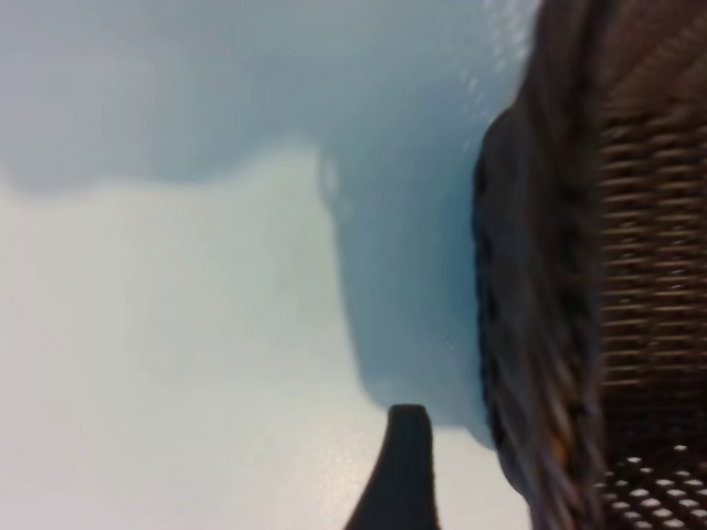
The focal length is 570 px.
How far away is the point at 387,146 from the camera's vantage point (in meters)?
0.223

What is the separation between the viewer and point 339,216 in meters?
0.221

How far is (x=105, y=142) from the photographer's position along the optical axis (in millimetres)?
195

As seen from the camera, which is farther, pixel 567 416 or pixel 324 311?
pixel 324 311

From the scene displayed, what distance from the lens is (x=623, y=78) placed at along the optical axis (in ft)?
0.741

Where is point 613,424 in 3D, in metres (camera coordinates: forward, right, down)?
(0.257, 0.113, 0.078)

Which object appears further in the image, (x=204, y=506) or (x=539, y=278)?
(x=204, y=506)

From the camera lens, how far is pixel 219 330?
212 mm

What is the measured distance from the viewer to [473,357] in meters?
0.244

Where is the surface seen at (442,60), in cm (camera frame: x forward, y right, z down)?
(22.6, 3.2, -7.5)

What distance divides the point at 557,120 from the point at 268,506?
6.94 inches

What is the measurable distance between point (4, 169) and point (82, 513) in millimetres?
123

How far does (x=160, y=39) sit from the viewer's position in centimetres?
19.6

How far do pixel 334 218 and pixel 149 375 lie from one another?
8.9 cm

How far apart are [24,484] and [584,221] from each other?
0.202m

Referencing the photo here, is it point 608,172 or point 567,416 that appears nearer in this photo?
point 567,416

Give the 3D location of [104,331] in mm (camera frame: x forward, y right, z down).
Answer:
(201, -90, 28)

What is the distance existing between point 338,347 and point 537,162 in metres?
0.111

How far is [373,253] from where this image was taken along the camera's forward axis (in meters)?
0.227

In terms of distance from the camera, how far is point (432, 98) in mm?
227

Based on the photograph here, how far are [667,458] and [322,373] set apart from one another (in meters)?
0.163
